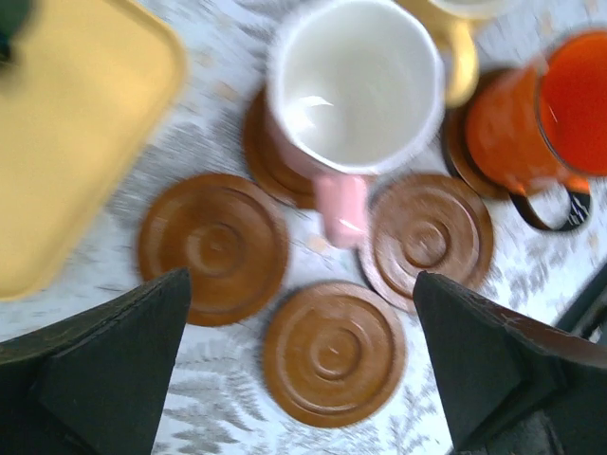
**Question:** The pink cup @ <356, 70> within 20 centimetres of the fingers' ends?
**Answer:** yes

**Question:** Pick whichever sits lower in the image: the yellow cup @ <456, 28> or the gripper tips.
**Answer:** the gripper tips

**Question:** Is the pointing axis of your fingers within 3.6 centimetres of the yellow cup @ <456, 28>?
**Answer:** no

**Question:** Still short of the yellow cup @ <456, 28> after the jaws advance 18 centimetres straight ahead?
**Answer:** no

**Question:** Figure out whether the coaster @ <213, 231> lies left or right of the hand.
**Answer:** left

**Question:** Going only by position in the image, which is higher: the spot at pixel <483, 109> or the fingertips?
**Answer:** the spot at pixel <483, 109>

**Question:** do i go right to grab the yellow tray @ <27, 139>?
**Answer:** no

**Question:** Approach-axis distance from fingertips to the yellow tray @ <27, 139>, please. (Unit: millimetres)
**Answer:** around 144 millimetres

